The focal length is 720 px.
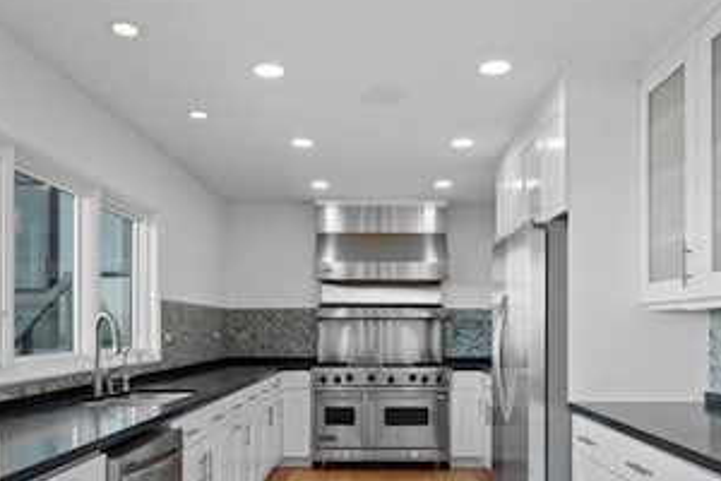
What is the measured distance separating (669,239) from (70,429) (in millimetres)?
2466

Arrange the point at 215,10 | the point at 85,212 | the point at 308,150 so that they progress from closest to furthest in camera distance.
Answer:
1. the point at 215,10
2. the point at 85,212
3. the point at 308,150

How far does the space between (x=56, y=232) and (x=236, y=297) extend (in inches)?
129

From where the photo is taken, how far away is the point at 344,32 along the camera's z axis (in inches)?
117

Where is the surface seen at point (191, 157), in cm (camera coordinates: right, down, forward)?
(-119, -57, 520)

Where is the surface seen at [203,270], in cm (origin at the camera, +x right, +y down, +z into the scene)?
(-132, 27, 611)

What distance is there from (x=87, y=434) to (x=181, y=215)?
3289mm

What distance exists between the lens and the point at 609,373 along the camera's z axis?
327 centimetres

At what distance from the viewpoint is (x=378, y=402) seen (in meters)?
6.10

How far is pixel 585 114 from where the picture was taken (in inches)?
135

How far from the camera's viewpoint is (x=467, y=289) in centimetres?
681

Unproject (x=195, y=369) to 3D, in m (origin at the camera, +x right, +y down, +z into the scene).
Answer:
(-1.30, 1.04, 5.68)

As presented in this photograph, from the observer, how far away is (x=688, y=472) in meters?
2.02

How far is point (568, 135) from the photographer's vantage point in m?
3.42

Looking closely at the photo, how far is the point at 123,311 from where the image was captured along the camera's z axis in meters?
4.67

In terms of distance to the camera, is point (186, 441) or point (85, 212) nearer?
point (186, 441)

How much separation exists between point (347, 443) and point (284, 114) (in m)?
3.15

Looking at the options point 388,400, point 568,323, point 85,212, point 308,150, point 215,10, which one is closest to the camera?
point 215,10

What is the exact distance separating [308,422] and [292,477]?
0.55 meters

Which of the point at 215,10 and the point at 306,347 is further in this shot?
the point at 306,347

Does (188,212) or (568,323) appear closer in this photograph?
(568,323)

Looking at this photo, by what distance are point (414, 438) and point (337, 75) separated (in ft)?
11.9

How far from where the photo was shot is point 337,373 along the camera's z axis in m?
6.16
